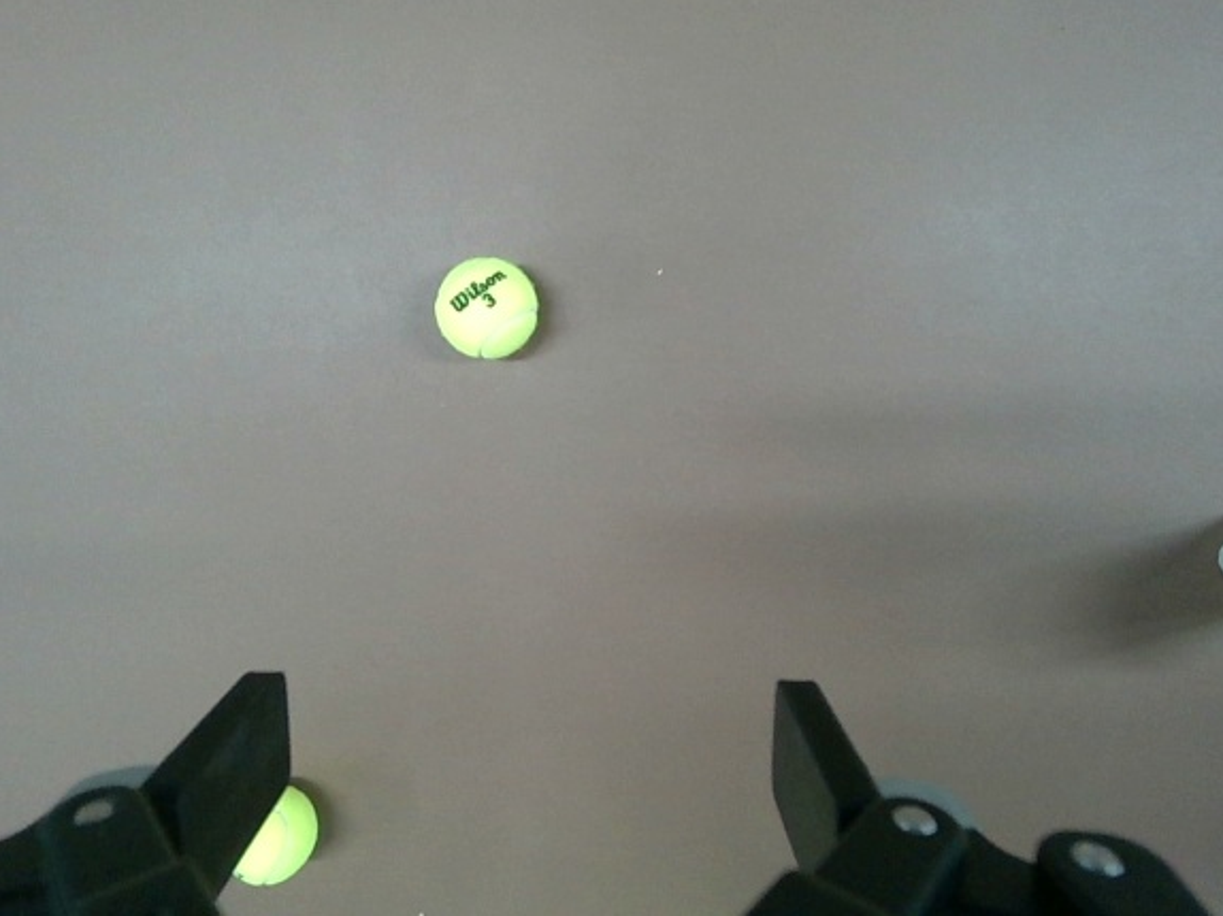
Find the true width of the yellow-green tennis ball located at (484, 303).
around 6.7 cm
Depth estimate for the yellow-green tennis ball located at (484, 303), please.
around 53.2 cm
